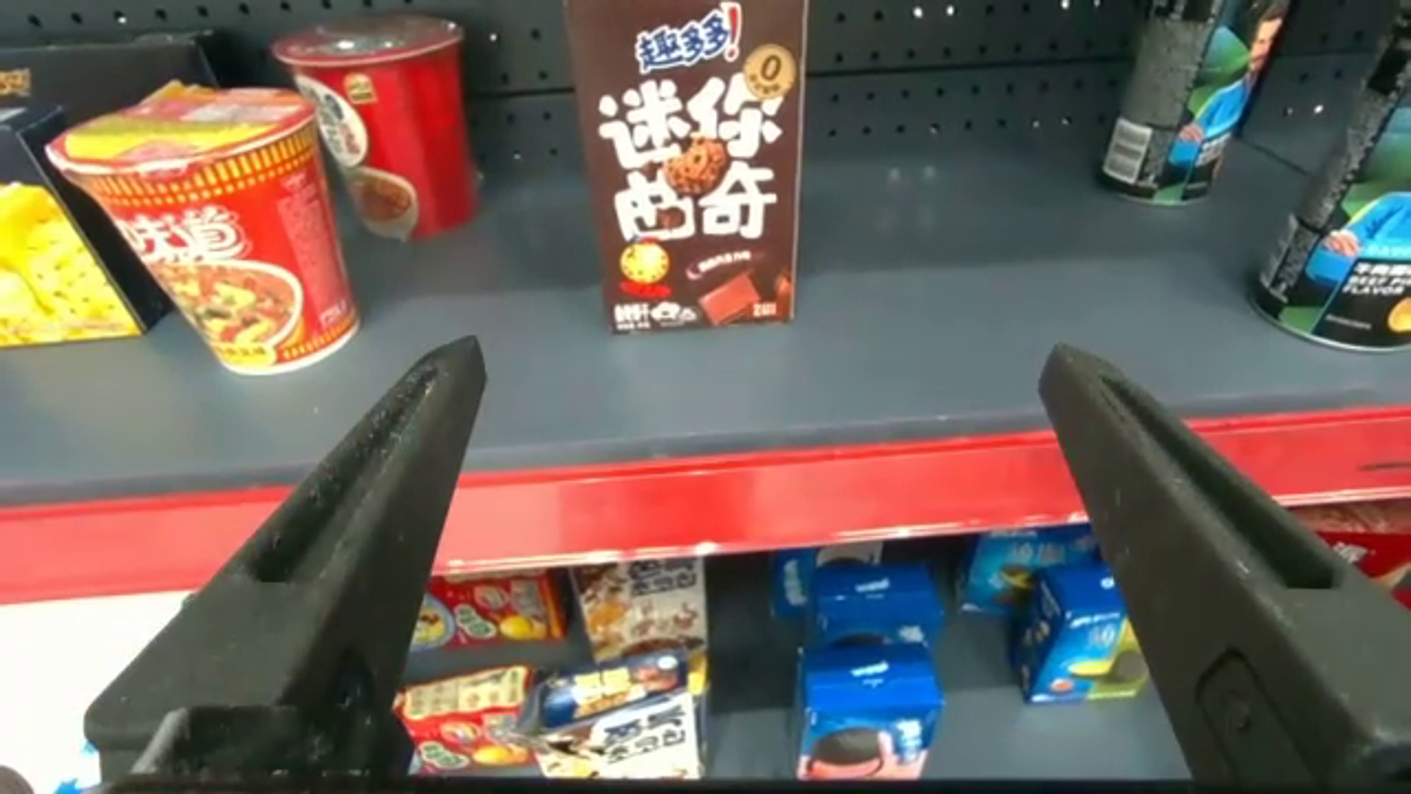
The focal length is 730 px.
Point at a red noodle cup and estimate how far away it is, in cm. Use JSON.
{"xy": [212, 223], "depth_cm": 27.6}
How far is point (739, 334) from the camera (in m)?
0.345
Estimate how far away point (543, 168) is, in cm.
50.3
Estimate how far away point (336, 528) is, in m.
0.084
